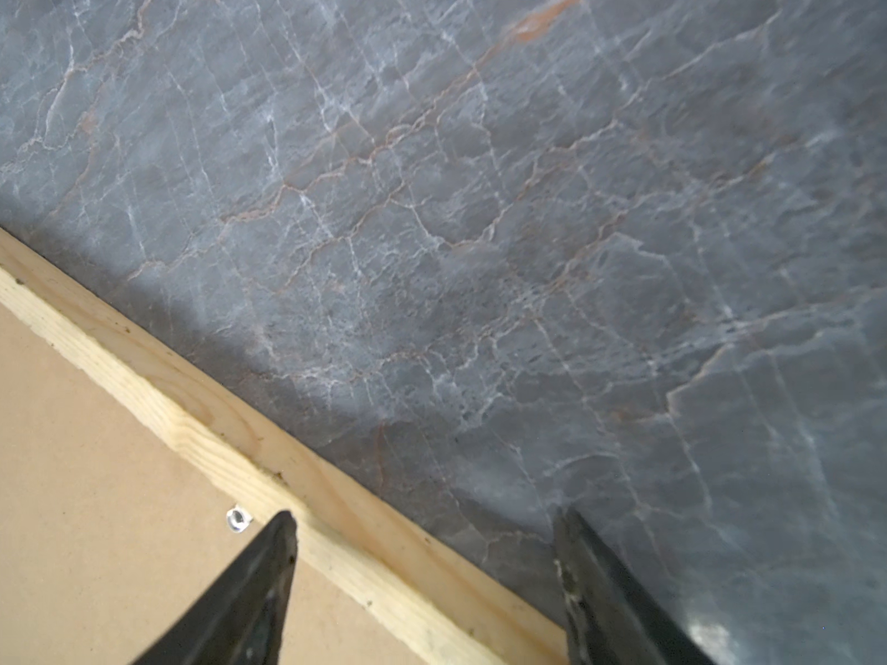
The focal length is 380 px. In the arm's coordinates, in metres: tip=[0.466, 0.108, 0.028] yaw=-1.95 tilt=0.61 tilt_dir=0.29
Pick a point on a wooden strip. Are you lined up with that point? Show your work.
Wooden strip: at (438, 603)
Where the gripper would land if it went straight down: (442, 503)
Gap right in the picture ≈ 0.006 m
Gap up in the picture ≈ -0.014 m
Picture right, in the arm's axes = (cos(yaw), sin(yaw)) = (cos(-1.95), sin(-1.95)) = (-0.370, -0.929)
Picture up, in the arm's axes = (-sin(yaw), cos(yaw)) = (0.929, -0.370)
Move = gap right × picture right + gap up × picture up = 0.006 × (-0.370, -0.929) + (-0.014) × (0.929, -0.370) = (-0.015, 0.000) m
New position = tip + move = (0.466, 0.108) + (-0.015, 0.000) = (0.451, 0.108) m
Length of the move = √((-0.015)² + 0.000²) = 0.015 m
Lined up (within 0.02 m)? 0.015 < 0.02, so yes
